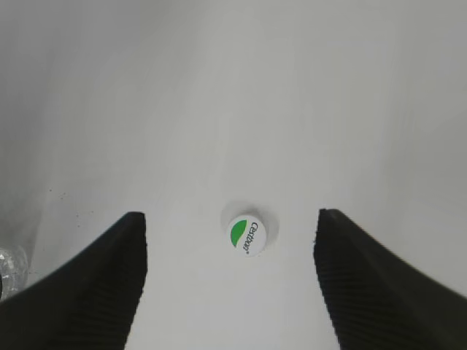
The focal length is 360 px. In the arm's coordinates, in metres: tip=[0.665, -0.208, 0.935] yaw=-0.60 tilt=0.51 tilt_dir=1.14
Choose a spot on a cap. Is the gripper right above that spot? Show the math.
Cap: at (246, 235)
Where the gripper would land: (246, 211)
Offset right in the image ~ -0.001 m
Offset up in the image ~ -0.018 m
Image right, in the arm's axes = (cos(yaw), sin(yaw)) = (cos(-0.60), sin(-0.60)) = (0.825, -0.565)
Image up, in the arm's axes = (-sin(yaw), cos(yaw)) = (0.565, 0.825)
Move = offset right * image right + offset up * image up = -0.001 * (0.825, -0.565) + (-0.018) * (0.565, 0.825) = (-0.011, -0.014) m
Goal = tip + move = (0.665, -0.208) + (-0.011, -0.014) = (0.654, -0.222) m
Distance to move = sqrt((-0.011)**2 + (-0.014)**2) = 0.018 m
Lined up (within 0.02 m)? 0.018 < 0.02, so yes
